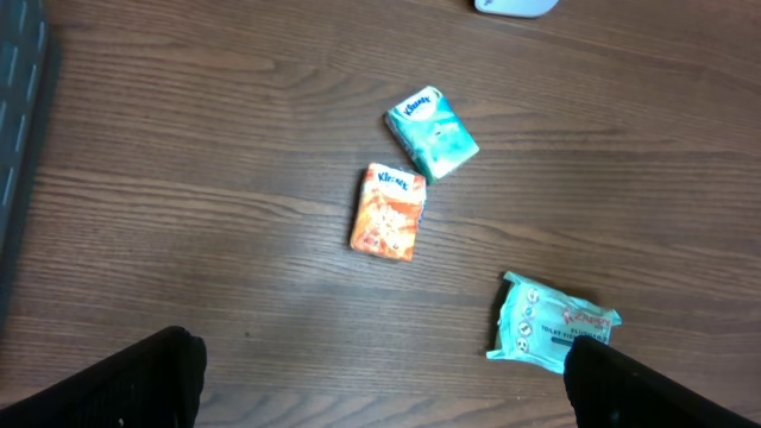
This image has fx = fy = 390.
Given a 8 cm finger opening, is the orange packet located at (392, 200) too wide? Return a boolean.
False
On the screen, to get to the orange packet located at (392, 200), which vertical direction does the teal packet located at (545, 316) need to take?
Up.
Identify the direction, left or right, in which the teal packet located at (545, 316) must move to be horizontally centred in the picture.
Left.
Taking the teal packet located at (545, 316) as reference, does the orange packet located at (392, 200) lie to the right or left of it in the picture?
Left.
